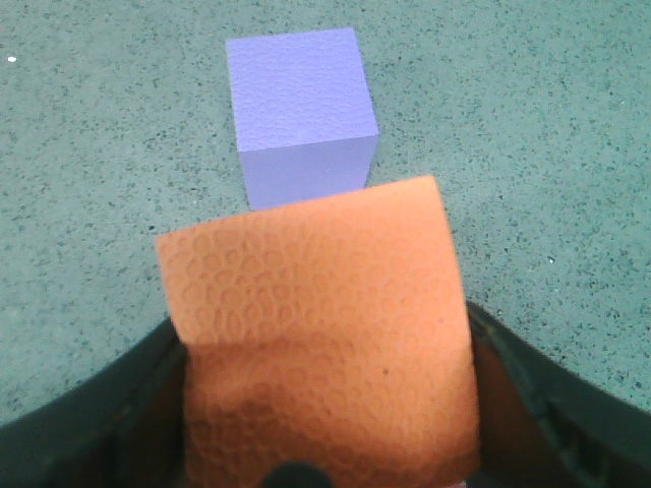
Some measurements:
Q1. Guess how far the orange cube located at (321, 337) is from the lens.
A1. About 9.3 centimetres.

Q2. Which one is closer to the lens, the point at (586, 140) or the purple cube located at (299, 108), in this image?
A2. The purple cube located at (299, 108).

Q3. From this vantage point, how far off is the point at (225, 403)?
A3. About 9.0 centimetres.

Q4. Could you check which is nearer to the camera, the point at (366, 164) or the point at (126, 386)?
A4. The point at (126, 386).

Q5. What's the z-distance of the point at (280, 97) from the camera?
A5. About 21.6 centimetres.

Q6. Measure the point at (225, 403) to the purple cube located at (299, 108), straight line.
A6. About 14.9 centimetres.

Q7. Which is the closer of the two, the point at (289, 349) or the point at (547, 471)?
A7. The point at (547, 471).

